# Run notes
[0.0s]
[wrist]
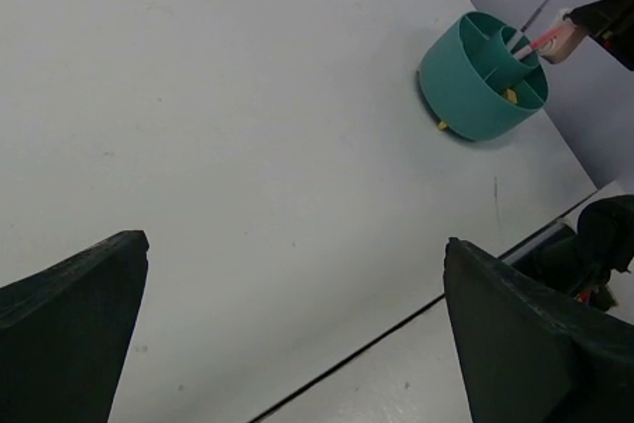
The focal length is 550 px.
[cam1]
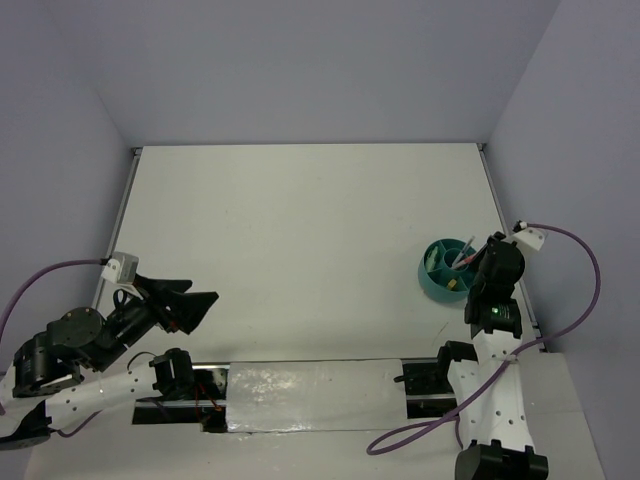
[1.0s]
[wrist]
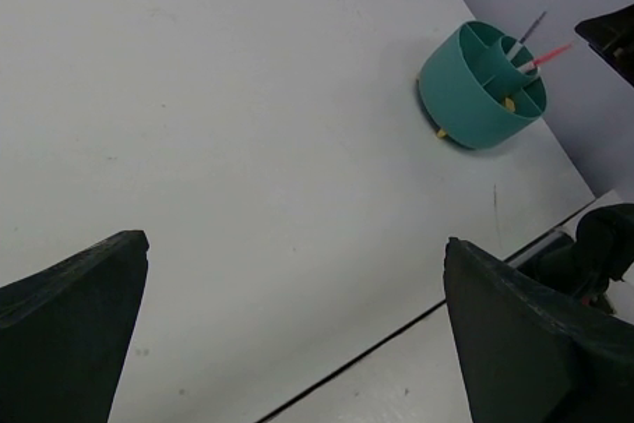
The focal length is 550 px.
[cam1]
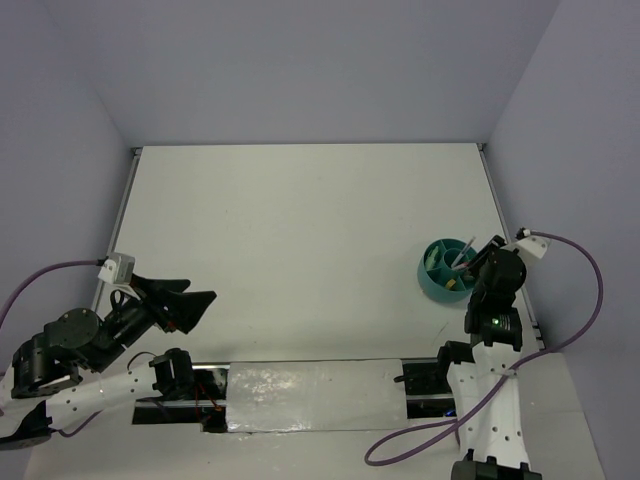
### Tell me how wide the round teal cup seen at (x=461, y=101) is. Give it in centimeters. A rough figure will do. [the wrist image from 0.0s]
14 centimetres

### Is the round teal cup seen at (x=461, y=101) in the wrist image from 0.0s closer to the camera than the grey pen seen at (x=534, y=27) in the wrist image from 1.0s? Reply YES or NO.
YES

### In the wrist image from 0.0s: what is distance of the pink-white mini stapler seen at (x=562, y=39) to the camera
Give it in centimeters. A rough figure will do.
61 centimetres

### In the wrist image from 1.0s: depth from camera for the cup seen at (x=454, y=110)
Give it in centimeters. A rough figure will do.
65 centimetres

